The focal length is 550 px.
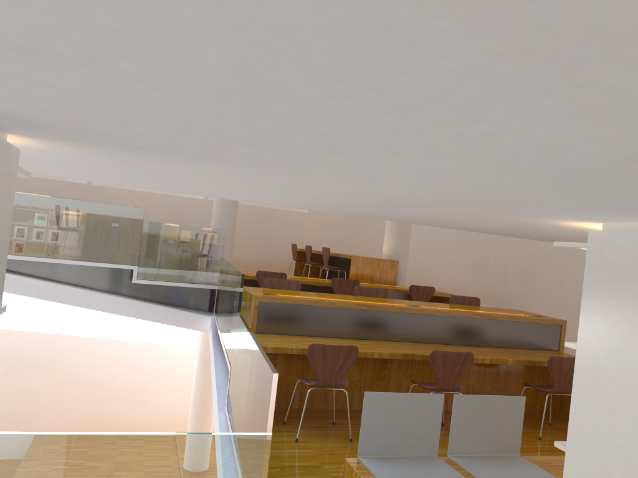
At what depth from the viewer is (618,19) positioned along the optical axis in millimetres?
372

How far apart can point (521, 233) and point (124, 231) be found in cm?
565

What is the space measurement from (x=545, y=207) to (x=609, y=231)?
0.34 meters

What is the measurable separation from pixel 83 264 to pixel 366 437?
528 cm

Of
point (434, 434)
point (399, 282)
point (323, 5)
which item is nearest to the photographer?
point (323, 5)

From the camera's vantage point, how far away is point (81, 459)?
230cm

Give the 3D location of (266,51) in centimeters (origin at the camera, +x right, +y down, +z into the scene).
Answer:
(-5, -17, 51)

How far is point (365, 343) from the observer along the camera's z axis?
4682 mm

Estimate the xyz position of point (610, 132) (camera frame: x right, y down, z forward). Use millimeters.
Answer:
(350, -127, 662)

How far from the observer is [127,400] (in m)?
10.8

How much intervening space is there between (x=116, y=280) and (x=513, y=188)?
22.6 ft

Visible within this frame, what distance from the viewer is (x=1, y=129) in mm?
1190

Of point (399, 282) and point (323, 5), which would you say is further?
point (399, 282)

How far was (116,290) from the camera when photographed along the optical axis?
7331 mm

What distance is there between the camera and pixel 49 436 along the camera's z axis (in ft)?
7.42

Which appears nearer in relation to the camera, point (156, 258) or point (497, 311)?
point (497, 311)

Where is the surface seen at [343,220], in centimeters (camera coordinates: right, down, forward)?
(54, -41, 1203)

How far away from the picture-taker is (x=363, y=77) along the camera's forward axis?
557 millimetres

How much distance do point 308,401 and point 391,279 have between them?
3.98 m

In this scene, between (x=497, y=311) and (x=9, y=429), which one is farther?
(x=9, y=429)

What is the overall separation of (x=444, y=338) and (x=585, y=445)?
3.45 m

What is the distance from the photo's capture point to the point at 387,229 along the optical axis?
29.6 feet

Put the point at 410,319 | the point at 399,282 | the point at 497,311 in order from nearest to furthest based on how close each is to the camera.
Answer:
the point at 410,319
the point at 497,311
the point at 399,282
